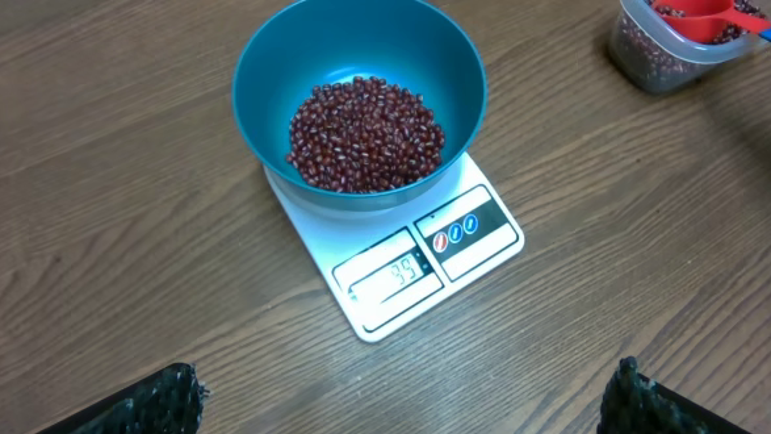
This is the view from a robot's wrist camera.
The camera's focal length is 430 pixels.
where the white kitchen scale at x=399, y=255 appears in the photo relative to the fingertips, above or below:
Above.
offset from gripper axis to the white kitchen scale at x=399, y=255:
Left 0.7 centimeters, down 8.5 centimeters.
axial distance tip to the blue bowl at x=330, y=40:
29.7 centimeters.
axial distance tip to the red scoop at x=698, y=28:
33.9 centimeters.
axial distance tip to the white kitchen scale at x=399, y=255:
21.7 centimeters.
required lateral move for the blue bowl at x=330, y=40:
Left.
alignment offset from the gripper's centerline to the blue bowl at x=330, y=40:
Left 6.2 centimeters, up 6.4 centimeters.
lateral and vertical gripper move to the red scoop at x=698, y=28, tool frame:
Right 25.1 centimeters, up 7.4 centimeters.
